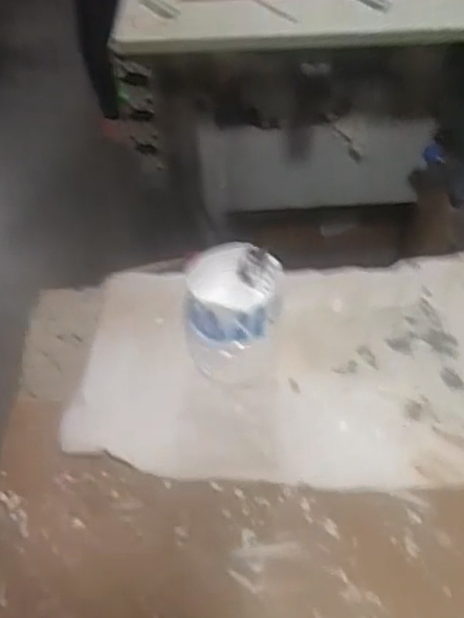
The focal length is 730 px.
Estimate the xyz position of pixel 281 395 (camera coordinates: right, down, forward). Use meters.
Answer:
(0.036, 0.063, 0.529)

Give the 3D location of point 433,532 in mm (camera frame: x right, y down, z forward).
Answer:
(125, 139, 456)

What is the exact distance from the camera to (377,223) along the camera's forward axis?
5.952ft

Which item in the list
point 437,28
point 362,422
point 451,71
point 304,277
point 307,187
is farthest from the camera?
point 307,187

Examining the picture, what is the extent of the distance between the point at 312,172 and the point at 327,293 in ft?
3.343

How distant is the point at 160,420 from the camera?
20.23 inches

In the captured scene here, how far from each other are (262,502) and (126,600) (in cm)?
10.4

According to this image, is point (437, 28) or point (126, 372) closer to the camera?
point (126, 372)

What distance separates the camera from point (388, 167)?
1511 millimetres

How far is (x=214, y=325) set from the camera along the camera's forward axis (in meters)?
0.499

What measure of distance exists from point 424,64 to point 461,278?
972 mm

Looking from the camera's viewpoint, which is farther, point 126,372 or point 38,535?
point 126,372

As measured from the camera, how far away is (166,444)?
502mm

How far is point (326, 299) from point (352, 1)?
26.45 inches

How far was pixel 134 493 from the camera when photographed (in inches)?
18.90

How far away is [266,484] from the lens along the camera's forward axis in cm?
48.1

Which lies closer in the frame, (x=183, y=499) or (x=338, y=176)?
(x=183, y=499)

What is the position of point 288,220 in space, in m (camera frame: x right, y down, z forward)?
(0.146, -0.229, 1.892)

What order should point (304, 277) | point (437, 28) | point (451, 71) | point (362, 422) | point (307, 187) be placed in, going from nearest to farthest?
point (362, 422), point (304, 277), point (437, 28), point (451, 71), point (307, 187)

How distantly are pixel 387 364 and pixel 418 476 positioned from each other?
0.333ft

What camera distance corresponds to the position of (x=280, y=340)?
0.567 metres

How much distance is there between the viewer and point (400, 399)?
1.707 feet

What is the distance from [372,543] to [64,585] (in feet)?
0.616
